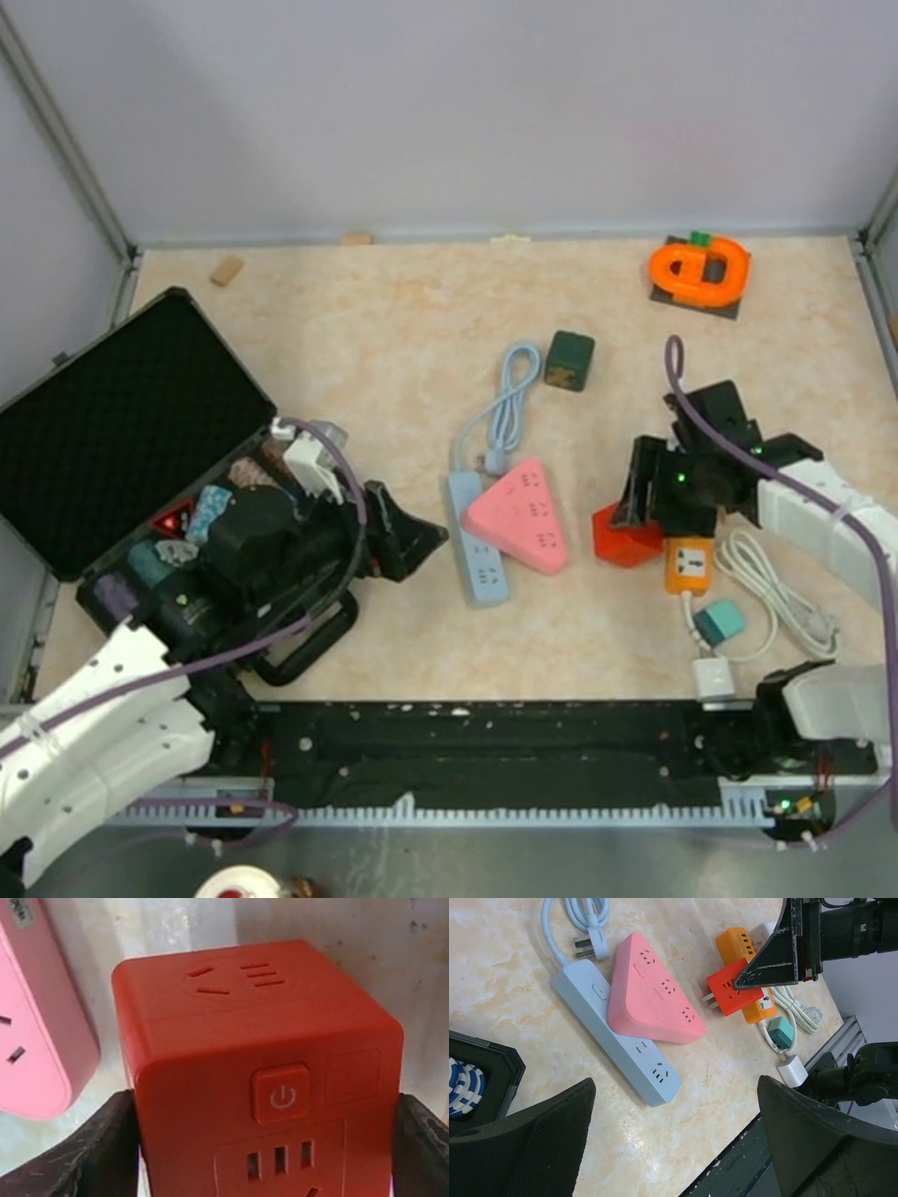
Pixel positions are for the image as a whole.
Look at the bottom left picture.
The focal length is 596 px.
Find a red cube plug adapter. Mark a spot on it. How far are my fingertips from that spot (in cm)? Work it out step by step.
Where the fingertips would meet: at (274, 1104), depth ≈ 14.9 cm
Red cube plug adapter: at (257, 1087), depth ≈ 12.2 cm
Forward = object depth - fingertip depth = 12.2 - 14.9 = -2.7 cm
Right of the fingertips ≈ -0.3 cm
Down from the fingertips ≈ -0.7 cm
Straight-line distance = sqrt(forward^2 + right^2 + down^2) = sqrt((-2.7)^2 + (-0.3)^2 + (-0.7)^2) = 2.8 cm
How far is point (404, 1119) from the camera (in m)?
0.12
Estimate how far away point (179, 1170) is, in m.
0.12
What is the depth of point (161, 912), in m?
0.19
